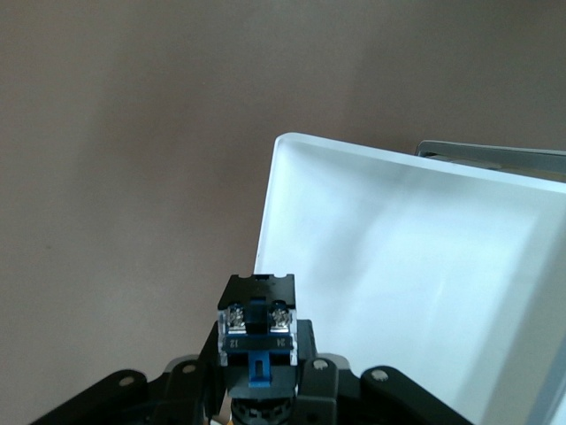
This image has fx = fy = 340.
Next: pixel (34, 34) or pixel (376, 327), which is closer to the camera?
Pixel (376, 327).

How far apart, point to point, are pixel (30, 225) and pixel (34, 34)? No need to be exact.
24 centimetres.

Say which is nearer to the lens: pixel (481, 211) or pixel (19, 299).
Pixel (481, 211).

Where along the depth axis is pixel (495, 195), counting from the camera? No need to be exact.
21 centimetres.

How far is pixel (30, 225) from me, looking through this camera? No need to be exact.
46 centimetres.

